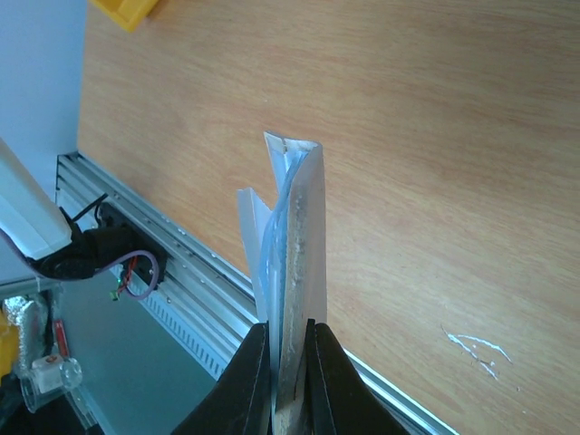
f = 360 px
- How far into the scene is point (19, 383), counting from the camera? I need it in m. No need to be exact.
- I'd estimate 0.86 m.
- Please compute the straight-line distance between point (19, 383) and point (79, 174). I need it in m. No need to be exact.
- Close to 0.58 m.
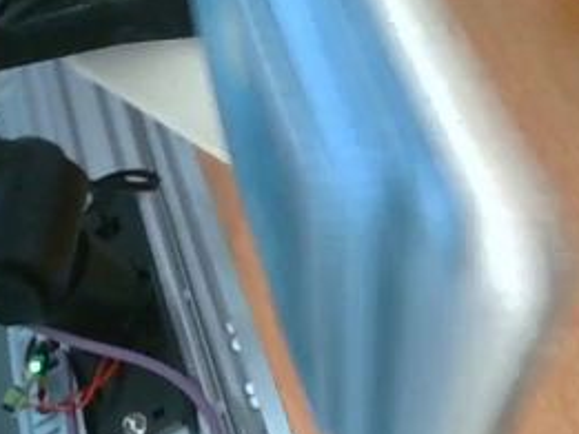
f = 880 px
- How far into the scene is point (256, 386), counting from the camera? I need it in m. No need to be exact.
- I'd estimate 0.49 m.
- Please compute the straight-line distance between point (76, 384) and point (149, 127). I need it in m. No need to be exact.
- Close to 0.20 m.
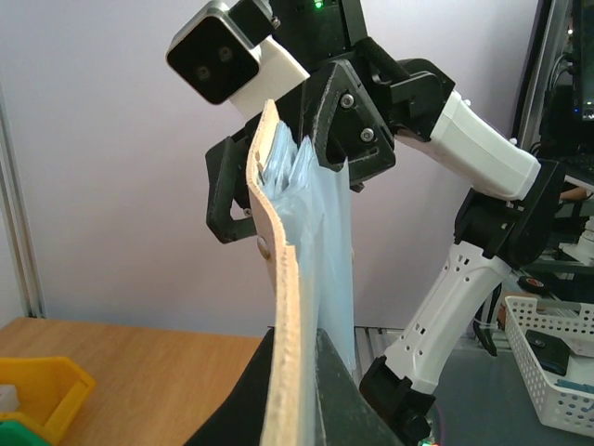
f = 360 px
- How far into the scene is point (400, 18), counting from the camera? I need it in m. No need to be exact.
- I'd estimate 0.62 m.
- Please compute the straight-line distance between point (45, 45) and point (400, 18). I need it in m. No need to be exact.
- Close to 0.64 m.
